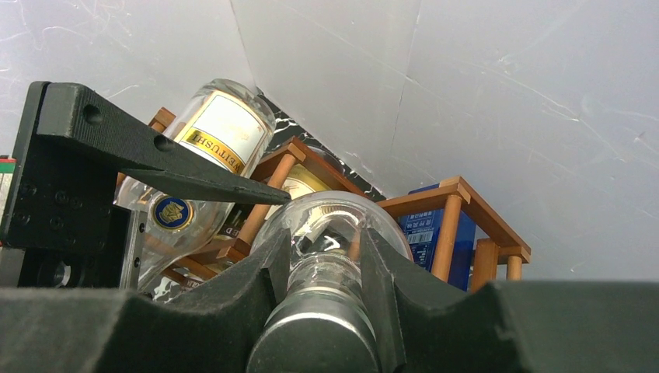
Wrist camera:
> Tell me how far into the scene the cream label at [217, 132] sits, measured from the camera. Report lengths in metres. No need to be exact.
0.29
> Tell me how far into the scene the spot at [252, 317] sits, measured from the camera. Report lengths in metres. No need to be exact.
0.08
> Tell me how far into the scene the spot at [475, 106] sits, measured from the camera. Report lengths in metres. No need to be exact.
0.33
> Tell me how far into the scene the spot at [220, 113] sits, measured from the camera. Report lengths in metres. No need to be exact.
0.30
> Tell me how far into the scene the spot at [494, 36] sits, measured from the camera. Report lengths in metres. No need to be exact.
0.28
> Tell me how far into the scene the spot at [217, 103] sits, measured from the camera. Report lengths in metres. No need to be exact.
0.30
